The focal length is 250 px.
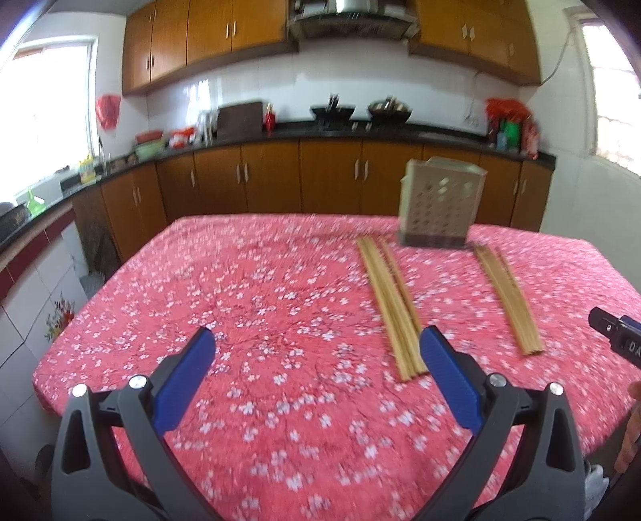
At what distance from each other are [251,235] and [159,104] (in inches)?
98.73

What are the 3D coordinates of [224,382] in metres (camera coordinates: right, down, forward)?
(-0.085, 0.108, 0.190)

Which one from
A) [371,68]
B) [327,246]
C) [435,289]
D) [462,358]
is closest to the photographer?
[462,358]

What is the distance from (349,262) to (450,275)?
15.0 centimetres

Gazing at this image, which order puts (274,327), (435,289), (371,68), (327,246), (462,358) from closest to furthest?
1. (462,358)
2. (274,327)
3. (435,289)
4. (327,246)
5. (371,68)

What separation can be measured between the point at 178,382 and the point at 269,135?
163.2 centimetres

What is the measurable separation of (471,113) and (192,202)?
240.5cm

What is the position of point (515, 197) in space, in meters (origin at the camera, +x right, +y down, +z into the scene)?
(1.423, -0.467, 1.324)

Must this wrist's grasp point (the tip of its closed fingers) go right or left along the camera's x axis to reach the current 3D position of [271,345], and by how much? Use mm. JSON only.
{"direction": "left", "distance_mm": 47}

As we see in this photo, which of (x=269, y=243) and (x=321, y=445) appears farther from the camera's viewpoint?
(x=269, y=243)

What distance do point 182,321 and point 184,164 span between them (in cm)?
165.5

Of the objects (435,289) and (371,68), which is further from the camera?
(371,68)

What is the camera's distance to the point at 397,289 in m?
0.30

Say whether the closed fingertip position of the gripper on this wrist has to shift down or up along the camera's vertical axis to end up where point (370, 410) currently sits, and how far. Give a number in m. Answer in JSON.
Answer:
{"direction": "down", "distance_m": 0.084}

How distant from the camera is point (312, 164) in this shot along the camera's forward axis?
4.673 ft

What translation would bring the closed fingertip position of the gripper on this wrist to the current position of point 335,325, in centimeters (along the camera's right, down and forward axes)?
(1.7, 3.2, 12.2)

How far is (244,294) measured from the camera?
296 millimetres

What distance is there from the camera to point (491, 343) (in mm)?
210

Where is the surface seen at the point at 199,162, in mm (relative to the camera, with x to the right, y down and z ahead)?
(-829, -691, 1467)

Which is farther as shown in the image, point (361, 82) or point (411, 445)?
point (361, 82)

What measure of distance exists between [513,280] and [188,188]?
74.47 inches

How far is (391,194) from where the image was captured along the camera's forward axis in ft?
4.84

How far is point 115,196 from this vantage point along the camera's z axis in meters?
1.14

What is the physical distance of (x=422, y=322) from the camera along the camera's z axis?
0.816 feet

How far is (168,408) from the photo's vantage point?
0.200 feet

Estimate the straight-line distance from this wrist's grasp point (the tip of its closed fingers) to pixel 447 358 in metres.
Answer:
0.07

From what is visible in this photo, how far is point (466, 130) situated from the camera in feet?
5.30
